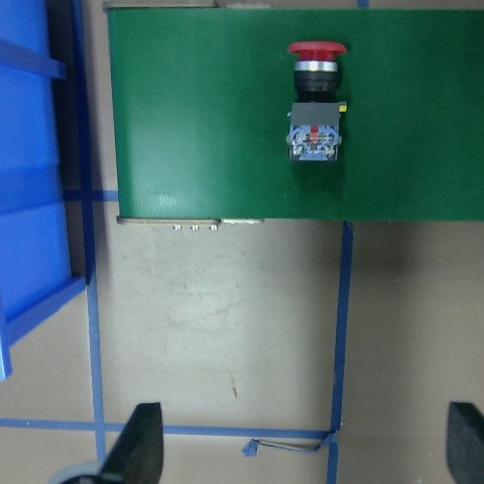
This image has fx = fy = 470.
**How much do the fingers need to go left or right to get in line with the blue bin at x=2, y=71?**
That's 20.1 cm to the left.

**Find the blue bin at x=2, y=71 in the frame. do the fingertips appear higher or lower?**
In the frame, the fingertips appear lower than the blue bin at x=2, y=71.

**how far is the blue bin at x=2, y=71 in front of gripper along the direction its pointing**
Around 18.1 cm to go.

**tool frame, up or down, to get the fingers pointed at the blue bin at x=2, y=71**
The gripper should go up.

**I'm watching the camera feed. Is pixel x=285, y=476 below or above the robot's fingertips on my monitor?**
In the photo, pixel x=285, y=476 is below the robot's fingertips.

